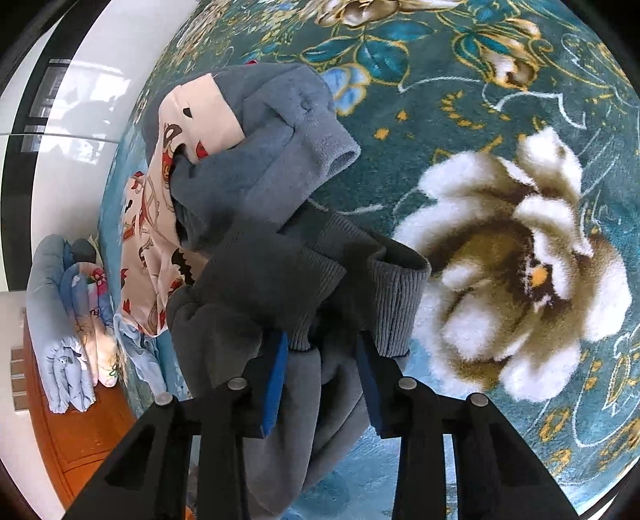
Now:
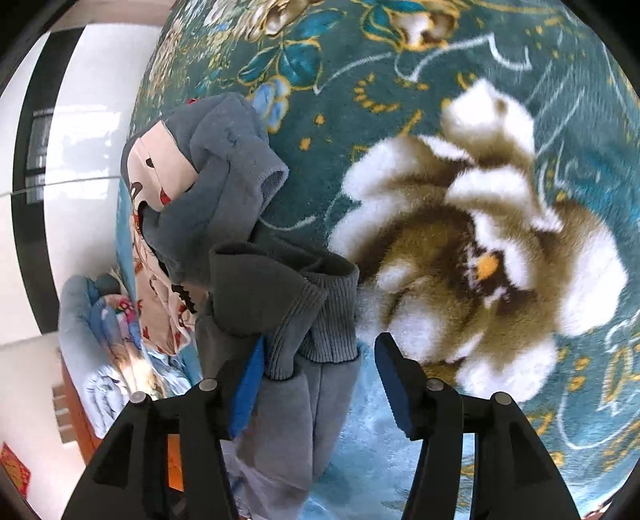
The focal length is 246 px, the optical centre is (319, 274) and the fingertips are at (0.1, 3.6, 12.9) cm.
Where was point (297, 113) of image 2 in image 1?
[376, 104]
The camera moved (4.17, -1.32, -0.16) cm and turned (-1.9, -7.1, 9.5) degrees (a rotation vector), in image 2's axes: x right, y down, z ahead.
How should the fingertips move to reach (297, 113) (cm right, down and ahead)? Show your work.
Match in image 1: (376, 104)
Lens distortion: too large to triangulate
Depth: about 14.3 cm
Right of the camera: about -1.5 cm
Down from the camera: about -11.1 cm
Offset = (right, down, depth) - fingertips = (-1.5, -11.1, 14.3) - (0.1, 3.6, 12.9) = (-1.6, -14.7, 1.4) cm
Between the fingers? no
